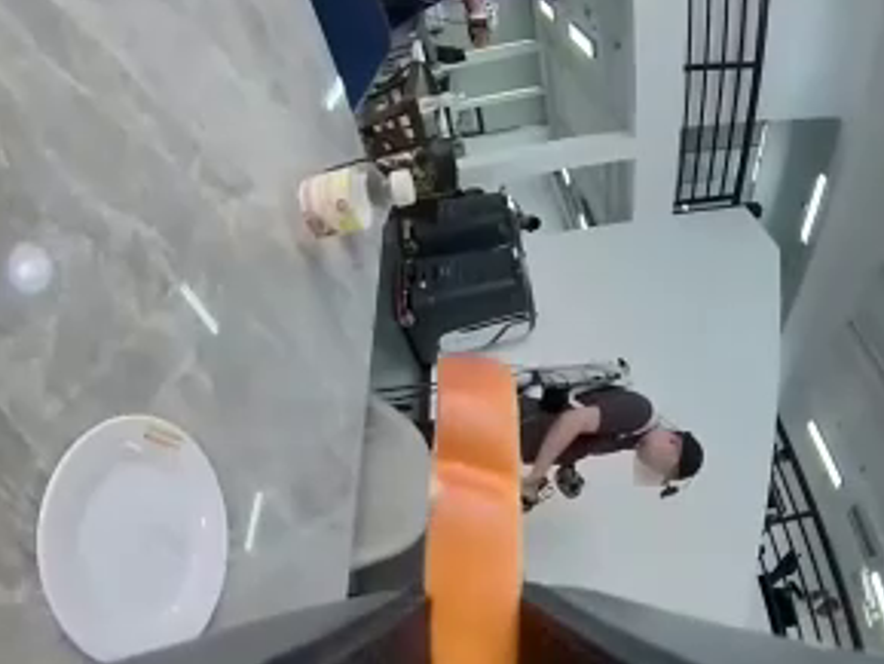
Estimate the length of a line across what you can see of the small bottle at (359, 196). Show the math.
Actual span ≈ 13.6 cm
Edge pixels: (300, 212), (413, 183)
Span in the image = √((413 - 300)² + (212 - 183)²) = 117 px
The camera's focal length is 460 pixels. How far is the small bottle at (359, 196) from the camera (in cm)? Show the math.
Depth = focal length × actual span / span in the image = 460 × 13.6 / 117 = 53.5 cm
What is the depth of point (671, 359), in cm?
344.3
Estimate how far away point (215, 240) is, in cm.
37.8
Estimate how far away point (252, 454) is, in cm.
40.2
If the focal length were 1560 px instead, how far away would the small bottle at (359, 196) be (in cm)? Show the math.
Depth = focal length × actual span / span in the image = 1560 × 13.6 / 117 = 181.3 cm
